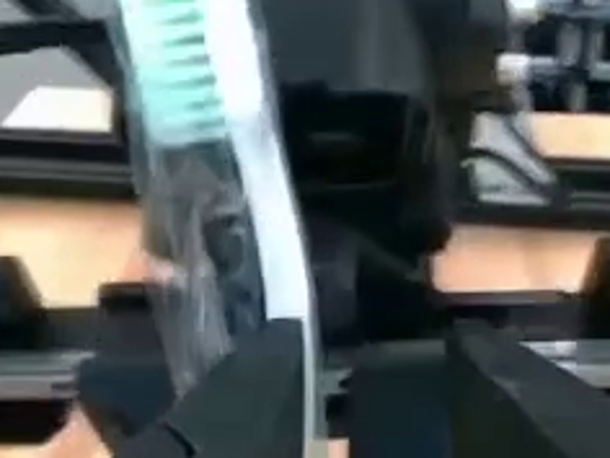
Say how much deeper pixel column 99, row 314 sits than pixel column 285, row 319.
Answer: 5.7 cm.
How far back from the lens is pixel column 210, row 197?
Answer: 11.5 cm.
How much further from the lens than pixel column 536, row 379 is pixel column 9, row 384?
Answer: 7.3 cm.
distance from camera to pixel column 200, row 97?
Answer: 11.5 cm.
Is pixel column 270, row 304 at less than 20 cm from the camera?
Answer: Yes.
